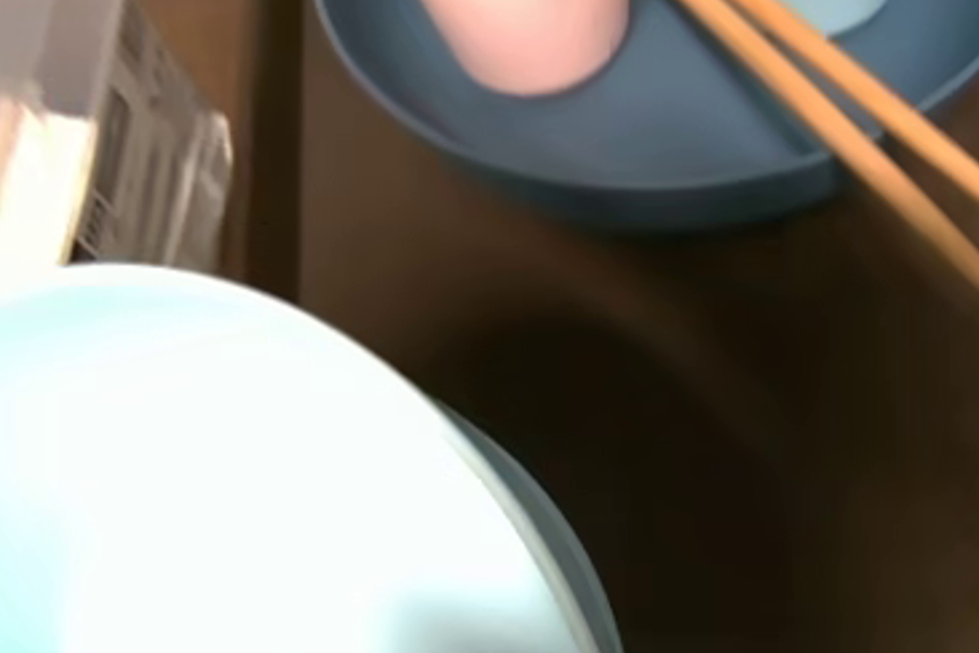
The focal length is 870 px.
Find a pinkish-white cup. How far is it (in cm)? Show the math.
Position in the image: (530, 20)
Edge pixels: (442, 30), (624, 30)
Size in the image = 624 - 442 = 182 px
Physical size ≈ 5.4 cm
Distance = focal length × physical size / size in the image = 870 × 5.4 / 182 = 25.8 cm
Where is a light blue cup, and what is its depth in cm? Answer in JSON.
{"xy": [185, 630], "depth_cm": 13.4}
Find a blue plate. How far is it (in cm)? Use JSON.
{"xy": [667, 151], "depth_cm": 25.8}
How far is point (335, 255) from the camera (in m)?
0.262
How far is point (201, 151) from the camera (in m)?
0.255
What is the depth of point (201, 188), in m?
0.252
